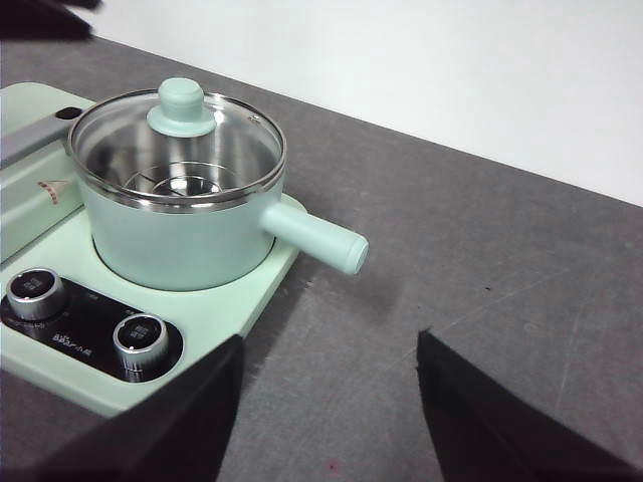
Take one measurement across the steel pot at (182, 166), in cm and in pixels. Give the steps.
True span ≈ 15.6 cm
Edge pixels: (207, 93), (226, 281)
Span in pixels = sqrt((226 - 207)^2 + (281 - 93)^2) = 189 px
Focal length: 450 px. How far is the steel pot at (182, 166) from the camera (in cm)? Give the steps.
Depth = focal length * true span / span in pixels = 450 * 15.6 / 189 = 37.1 cm
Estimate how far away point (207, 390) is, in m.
0.093
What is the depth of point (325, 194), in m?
0.572
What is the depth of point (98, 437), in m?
0.074
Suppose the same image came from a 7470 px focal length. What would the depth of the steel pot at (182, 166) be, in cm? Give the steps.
Depth = focal length * true span / span in pixels = 7470 * 15.6 / 189 = 616.6 cm
